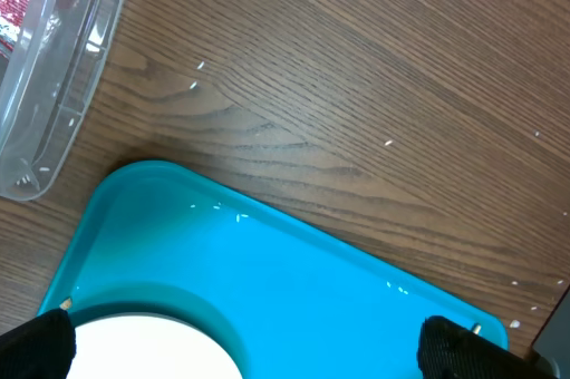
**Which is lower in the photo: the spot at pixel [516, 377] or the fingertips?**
In the photo, the spot at pixel [516, 377] appears lower than the fingertips.

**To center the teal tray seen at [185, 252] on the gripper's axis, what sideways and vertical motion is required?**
The gripper should go 1.9 in left and 3.5 in down.

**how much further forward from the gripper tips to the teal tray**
The teal tray: 6.7 in.

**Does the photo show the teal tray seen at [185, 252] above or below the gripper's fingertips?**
The teal tray seen at [185, 252] appears above the gripper's fingertips in the photo.

